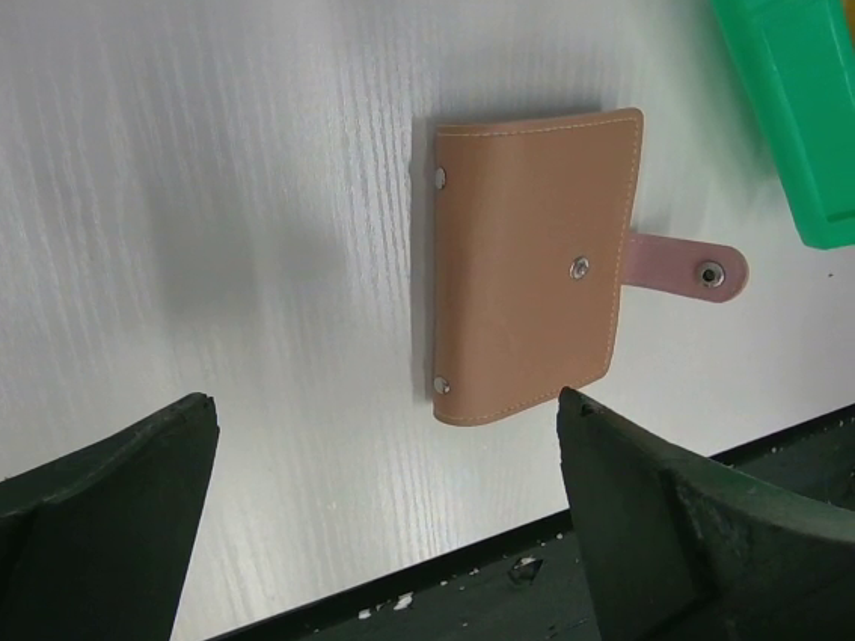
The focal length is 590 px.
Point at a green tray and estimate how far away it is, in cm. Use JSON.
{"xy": [780, 14], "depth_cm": 17.9}
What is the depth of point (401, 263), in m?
0.201
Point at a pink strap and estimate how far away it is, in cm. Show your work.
Pixel: (701, 270)
Edge pixels: (682, 295), (690, 241)
Size in pixels = sqrt((690 - 682)^2 + (295 - 241)^2) = 55 px
Real size: about 2.0 cm
Distance = focal length * real size / size in pixels = 590 * 2.0 / 55 = 21.5 cm
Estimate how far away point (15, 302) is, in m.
0.161
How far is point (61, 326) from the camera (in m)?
0.168
